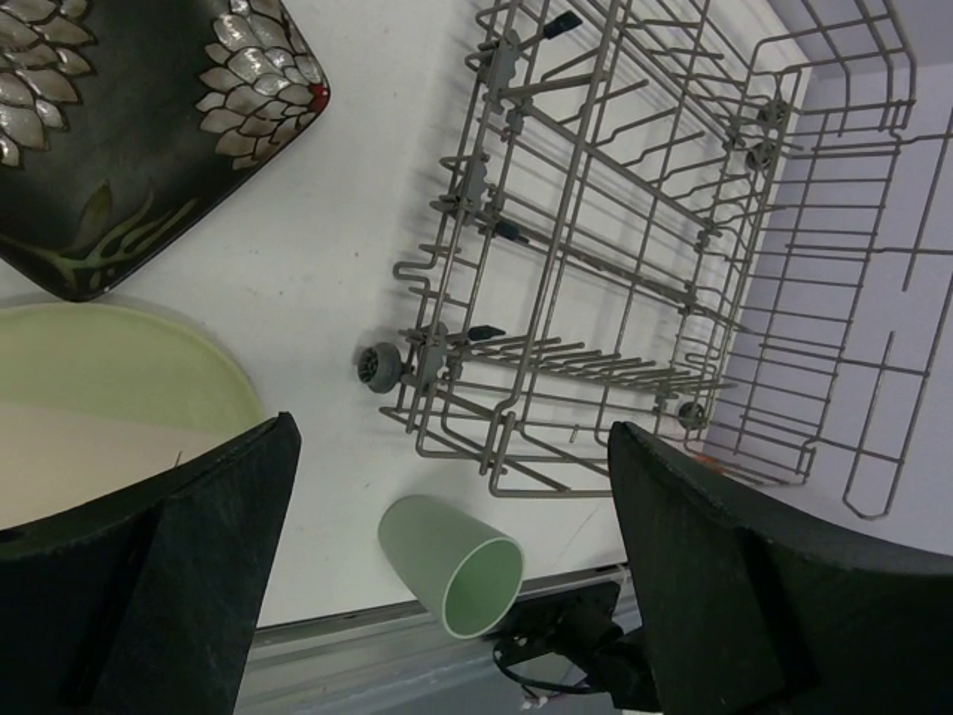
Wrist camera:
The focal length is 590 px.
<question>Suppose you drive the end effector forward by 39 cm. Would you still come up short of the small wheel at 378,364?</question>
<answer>No</answer>
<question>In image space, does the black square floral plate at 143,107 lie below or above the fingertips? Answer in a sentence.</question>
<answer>The black square floral plate at 143,107 appears above the fingertips in the photo.</answer>
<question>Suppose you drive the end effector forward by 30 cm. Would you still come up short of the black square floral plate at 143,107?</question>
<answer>No</answer>
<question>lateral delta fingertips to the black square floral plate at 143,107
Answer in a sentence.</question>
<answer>Centering the tool tip on the black square floral plate at 143,107 calls for a sideways translation of 16.8 cm to the left.</answer>
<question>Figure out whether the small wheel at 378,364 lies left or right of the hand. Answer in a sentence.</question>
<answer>The small wheel at 378,364 is positioned to the gripper's left.</answer>
